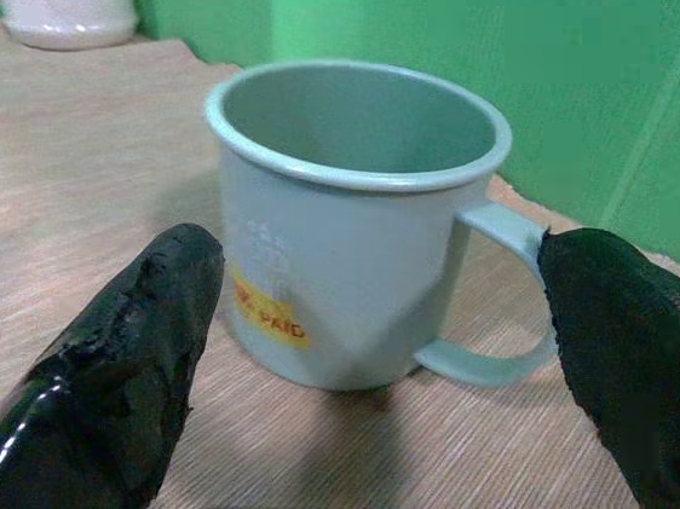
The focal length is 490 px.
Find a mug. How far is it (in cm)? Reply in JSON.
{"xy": [338, 249], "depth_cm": 11.7}
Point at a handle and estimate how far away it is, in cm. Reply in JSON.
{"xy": [493, 219], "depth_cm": 11.8}
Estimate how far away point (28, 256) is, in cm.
19.0
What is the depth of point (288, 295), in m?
0.128
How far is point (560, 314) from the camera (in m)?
0.089
